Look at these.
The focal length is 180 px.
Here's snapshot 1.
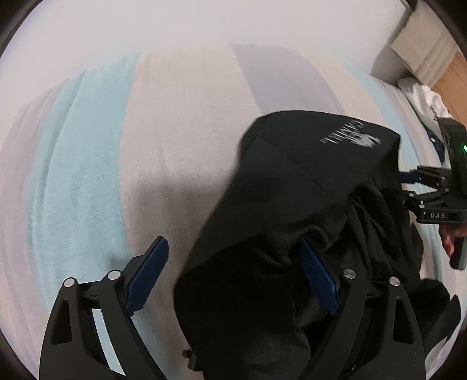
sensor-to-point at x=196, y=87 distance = 18.7 cm
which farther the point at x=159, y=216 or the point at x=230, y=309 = The point at x=159, y=216
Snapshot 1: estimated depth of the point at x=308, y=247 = 9.7 cm
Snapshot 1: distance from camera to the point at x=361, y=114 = 23.8 cm
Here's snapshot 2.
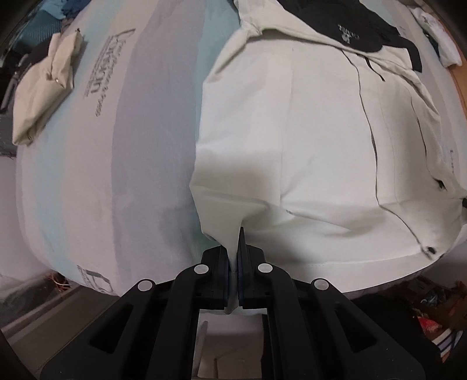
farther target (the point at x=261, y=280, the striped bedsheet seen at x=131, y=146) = The striped bedsheet seen at x=131, y=146
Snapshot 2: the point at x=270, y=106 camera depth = 22.8 cm
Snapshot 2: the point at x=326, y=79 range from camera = 22.8 cm
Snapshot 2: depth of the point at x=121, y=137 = 25.0 cm
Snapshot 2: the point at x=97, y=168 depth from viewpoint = 25.4 cm
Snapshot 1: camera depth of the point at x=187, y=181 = 15.0 cm
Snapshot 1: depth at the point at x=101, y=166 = 14.0 cm
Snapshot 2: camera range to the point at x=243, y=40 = 22.0 cm
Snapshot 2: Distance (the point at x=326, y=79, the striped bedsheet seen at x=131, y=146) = 34.0 cm
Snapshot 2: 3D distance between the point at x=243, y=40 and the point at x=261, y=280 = 32.7 cm
